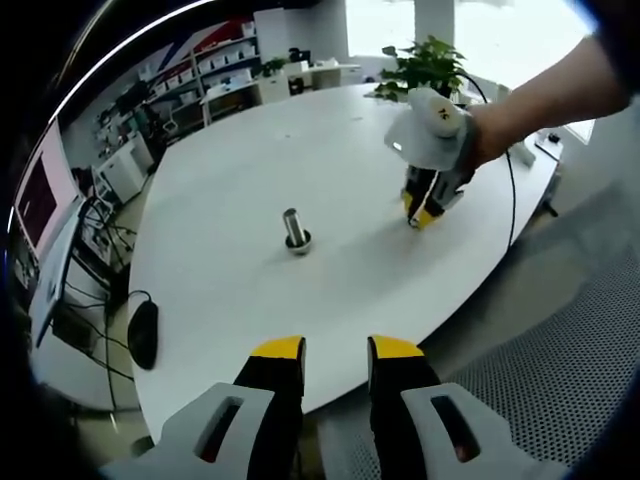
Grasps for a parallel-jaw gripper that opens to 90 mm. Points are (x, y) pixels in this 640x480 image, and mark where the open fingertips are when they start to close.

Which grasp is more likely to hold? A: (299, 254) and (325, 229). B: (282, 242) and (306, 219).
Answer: B

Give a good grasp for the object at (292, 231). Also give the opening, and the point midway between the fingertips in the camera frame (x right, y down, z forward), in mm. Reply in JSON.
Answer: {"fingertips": [[280, 234], [310, 227]], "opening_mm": 39, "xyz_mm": [-48, -16, 269]}

